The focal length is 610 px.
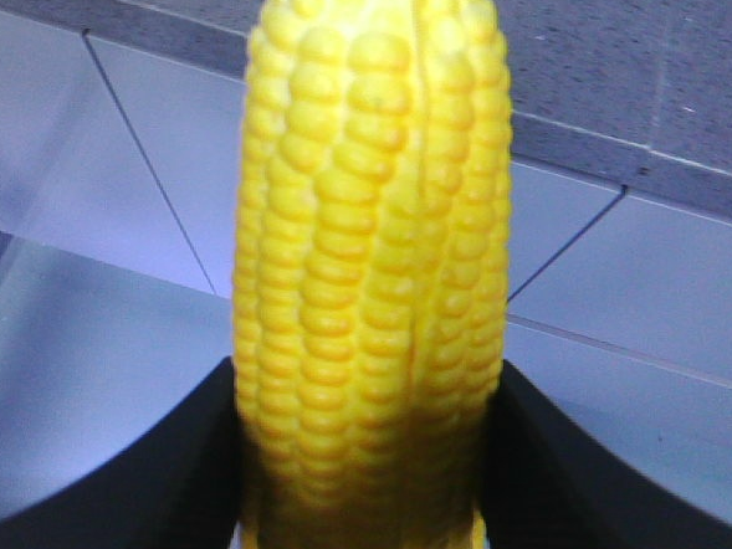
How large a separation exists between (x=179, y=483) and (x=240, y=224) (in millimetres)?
37

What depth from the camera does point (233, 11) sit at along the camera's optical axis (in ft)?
1.233

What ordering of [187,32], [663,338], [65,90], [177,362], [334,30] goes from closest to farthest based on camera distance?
[334,30], [187,32], [65,90], [663,338], [177,362]

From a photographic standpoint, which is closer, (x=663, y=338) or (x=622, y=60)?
(x=622, y=60)

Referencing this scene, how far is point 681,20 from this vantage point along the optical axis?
0.377 m

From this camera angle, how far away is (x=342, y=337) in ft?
0.285

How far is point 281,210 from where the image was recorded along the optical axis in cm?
8.6

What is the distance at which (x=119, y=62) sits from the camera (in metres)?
0.469

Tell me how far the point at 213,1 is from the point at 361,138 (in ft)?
1.127

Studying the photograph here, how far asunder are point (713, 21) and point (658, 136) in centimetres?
8.5

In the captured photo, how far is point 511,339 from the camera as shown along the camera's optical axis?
784 mm

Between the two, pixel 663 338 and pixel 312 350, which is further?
pixel 663 338

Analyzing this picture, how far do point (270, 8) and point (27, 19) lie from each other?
0.460 m

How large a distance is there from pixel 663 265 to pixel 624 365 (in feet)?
1.085

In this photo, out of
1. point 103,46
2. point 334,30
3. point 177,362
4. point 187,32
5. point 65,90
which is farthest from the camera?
point 177,362

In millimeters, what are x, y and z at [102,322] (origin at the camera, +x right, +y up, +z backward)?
(-482, -87, -1135)

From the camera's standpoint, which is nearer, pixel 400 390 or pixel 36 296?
pixel 400 390

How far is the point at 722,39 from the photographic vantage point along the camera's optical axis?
0.374 metres

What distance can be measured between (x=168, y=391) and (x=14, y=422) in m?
0.248

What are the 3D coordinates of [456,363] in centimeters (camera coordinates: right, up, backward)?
(1.4, -1.3, -9.2)

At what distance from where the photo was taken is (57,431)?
3.465ft

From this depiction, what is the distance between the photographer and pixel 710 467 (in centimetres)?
111.3

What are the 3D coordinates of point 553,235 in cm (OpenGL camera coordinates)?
(15.8, 3.3, -51.2)
